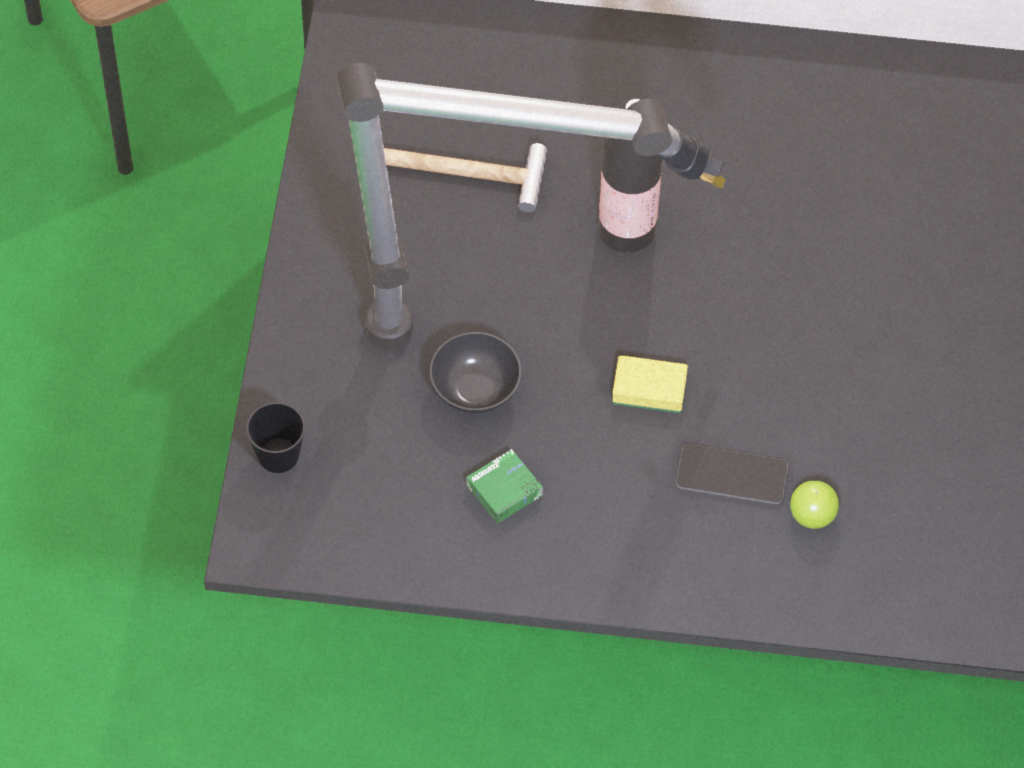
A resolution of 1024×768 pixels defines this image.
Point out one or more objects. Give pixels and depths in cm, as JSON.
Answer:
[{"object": "bottle", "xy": [628, 195], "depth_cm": 470.7}, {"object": "box", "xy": [504, 486], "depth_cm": 459.4}]

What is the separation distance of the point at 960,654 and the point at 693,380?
0.576 m

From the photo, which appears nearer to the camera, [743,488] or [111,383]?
[743,488]

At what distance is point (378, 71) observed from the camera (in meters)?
5.007

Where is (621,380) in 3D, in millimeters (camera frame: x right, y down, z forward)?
(160, -5, 4682)

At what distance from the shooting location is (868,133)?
495.7cm

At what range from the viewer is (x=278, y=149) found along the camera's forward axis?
5734mm

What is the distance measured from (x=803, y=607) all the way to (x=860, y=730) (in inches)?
27.13

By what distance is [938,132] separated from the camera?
16.272 ft

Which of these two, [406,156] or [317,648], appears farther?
[317,648]

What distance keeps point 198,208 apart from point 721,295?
124.0 cm

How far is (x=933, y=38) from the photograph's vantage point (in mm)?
5046

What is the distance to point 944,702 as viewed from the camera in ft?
17.013

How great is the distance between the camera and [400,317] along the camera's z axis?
4.713 m

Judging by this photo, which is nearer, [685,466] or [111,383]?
[685,466]

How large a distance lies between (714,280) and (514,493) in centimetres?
48.9

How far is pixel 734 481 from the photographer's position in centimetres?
462.5

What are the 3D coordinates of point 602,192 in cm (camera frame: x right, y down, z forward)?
(13.4, -28.5, 475.4)
